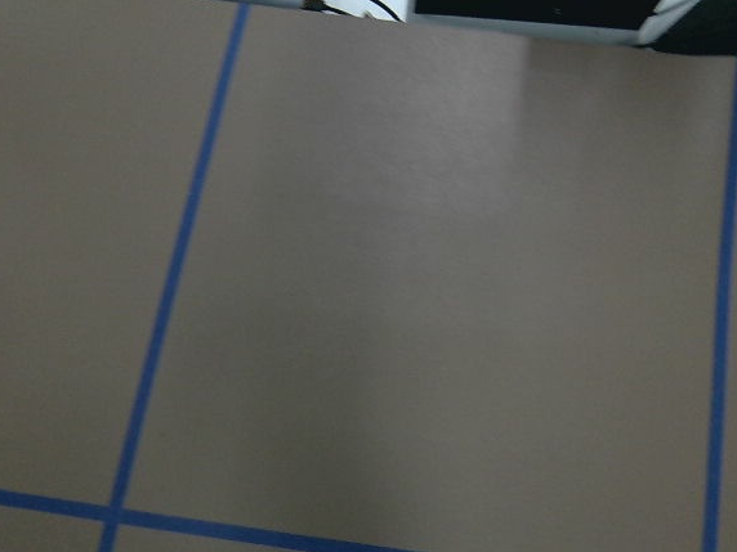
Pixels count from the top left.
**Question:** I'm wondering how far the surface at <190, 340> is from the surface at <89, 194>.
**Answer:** That's roughly 13.8cm.

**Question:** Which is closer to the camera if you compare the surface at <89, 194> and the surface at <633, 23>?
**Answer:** It looks like the surface at <89, 194> is nearer.

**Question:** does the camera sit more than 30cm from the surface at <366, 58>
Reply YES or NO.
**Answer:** YES

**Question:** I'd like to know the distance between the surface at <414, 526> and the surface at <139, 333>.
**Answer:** Close to 23.6cm.

